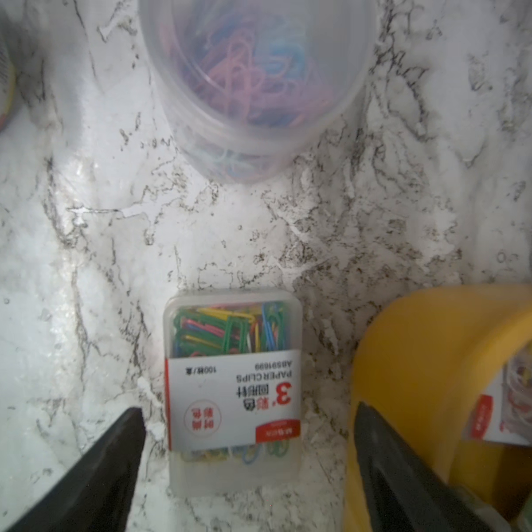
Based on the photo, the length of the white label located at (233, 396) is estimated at 5 cm.
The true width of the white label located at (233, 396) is 3 cm.
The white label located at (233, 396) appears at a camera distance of 11 cm.
